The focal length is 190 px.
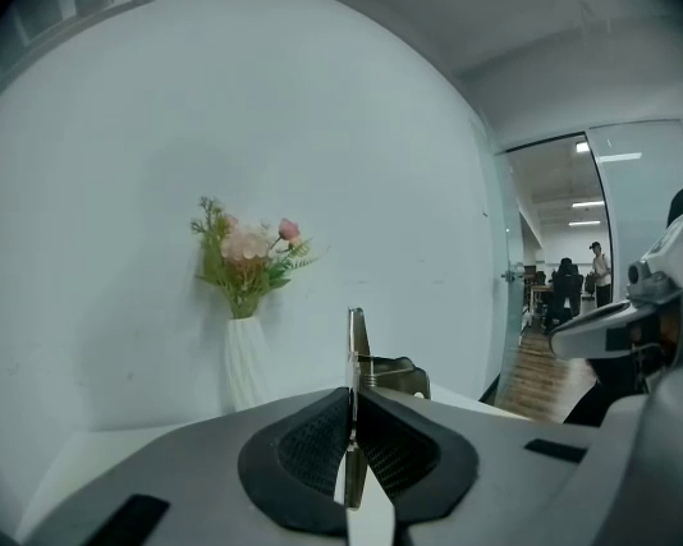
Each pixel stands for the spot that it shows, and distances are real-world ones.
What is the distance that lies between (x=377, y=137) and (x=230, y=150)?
442 mm

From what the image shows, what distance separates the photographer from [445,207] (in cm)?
75.6

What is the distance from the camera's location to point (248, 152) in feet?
1.176

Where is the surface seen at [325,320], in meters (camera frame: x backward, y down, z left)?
(-0.442, 0.111, 0.038)

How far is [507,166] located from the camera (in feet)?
4.943

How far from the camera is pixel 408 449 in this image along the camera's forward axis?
0.054 m

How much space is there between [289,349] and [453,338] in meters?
0.738

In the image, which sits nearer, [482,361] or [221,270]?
[221,270]

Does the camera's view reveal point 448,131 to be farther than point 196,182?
Yes

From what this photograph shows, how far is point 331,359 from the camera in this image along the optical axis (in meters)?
0.443

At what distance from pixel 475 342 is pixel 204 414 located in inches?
47.85

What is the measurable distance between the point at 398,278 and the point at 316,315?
287 millimetres

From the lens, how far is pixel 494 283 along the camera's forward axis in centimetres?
108.0

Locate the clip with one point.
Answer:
[357, 351]

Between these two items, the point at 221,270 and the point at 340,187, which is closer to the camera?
the point at 221,270

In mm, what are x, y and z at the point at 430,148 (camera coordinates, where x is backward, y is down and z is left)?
(-728, -549, -377)

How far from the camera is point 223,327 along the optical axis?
1.064ft

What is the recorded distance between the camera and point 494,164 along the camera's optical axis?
49.93 inches
